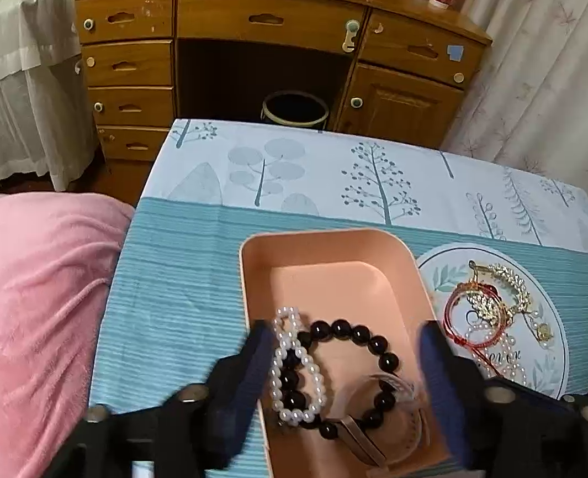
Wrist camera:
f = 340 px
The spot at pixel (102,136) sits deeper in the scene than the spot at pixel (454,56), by 12 inches.
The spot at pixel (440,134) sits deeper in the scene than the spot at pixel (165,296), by 28 inches.
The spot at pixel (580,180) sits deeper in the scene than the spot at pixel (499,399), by 16 inches.
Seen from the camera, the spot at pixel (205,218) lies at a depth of 12 inches.
